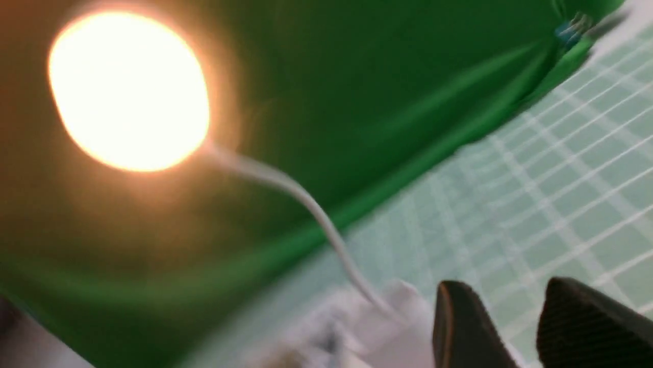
Query: In this picture, how far from the camera is the point at (92, 192) in inches?
Result: The point at (92, 192) has a depth from the camera of 24.5 in.
Query: Estimate the distance between the camera and the point at (351, 106). (Unit: inches)
Result: The point at (351, 106) sits 24.6 in from the camera.
Query: Estimate the true distance between the point at (24, 174) and the point at (351, 106). (Unit: inches)
Result: A straight line from the point at (24, 174) to the point at (351, 106) would be 16.7 in long.
Query: Is the point at (24, 174) nearer to the camera than the point at (137, 327), or the other way round?
Result: Of the point at (137, 327) and the point at (24, 174), the camera is closer to the point at (24, 174).
Query: what is distance of the point at (64, 322) to the camera
(Unit: inches)
Result: In camera coordinates, the point at (64, 322) has a depth of 27.8 in.
Query: depth from camera for the point at (395, 239)
(Unit: inches)
Result: Looking through the camera, the point at (395, 239) is about 23.2 in away.
Query: depth from camera for the point at (96, 212)
(Unit: inches)
Result: In this image, the depth of the point at (96, 212) is roughly 25.2 in.
